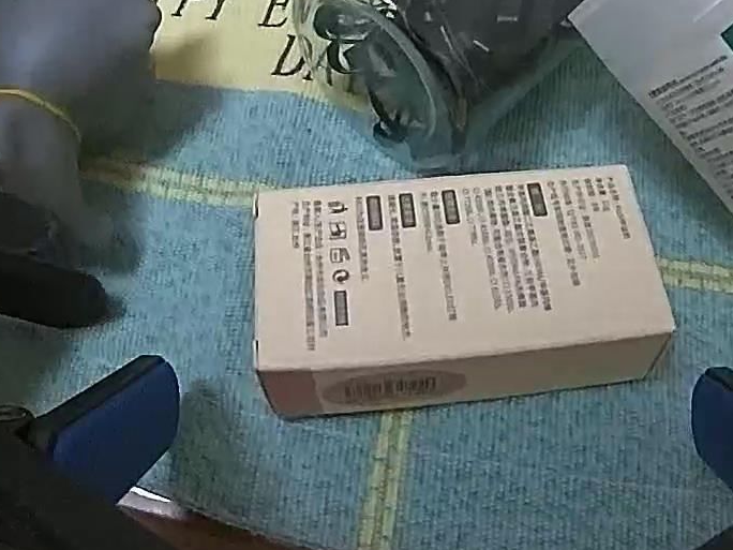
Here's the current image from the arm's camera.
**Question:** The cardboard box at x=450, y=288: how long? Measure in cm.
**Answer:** 7.2

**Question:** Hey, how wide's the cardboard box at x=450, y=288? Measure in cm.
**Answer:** 4.1

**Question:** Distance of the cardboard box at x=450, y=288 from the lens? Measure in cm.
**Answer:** 13.7

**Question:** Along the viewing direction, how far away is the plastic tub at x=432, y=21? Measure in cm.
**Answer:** 15.2

